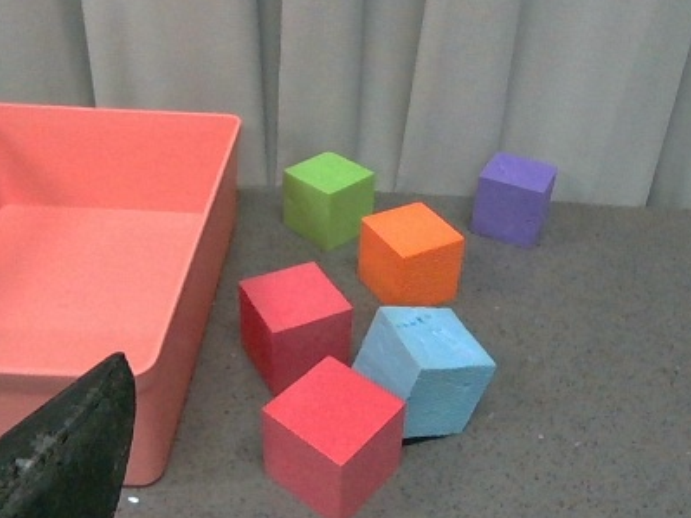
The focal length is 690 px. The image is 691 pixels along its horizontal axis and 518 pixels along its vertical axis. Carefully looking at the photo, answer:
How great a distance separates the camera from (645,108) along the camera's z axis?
0.662 m

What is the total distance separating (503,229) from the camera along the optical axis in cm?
64.9

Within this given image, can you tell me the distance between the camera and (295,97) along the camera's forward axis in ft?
2.157

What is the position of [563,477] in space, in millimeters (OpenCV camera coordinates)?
(137, 136, 430)

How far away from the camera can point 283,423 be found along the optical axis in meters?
0.381

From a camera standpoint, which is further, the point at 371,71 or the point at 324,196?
the point at 371,71

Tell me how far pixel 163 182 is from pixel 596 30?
0.423 metres

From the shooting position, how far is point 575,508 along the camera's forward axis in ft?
1.347

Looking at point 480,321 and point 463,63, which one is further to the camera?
point 463,63

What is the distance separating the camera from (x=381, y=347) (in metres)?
0.440

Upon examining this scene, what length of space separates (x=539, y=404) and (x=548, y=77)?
0.332 meters

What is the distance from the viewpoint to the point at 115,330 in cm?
52.3

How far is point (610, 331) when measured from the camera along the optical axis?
0.553m

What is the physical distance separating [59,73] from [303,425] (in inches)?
18.71

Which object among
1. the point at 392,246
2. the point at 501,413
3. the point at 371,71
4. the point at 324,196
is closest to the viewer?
the point at 501,413

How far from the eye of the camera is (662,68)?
0.639m

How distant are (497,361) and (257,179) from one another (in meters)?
0.333

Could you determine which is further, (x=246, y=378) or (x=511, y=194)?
(x=511, y=194)

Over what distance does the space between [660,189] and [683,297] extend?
177 mm

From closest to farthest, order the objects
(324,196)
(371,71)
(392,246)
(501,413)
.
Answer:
(501,413)
(392,246)
(324,196)
(371,71)

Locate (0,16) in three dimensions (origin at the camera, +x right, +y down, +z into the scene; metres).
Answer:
(-0.315, -0.222, 0.629)

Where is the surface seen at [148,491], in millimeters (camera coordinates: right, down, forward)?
(-116, 136, 407)
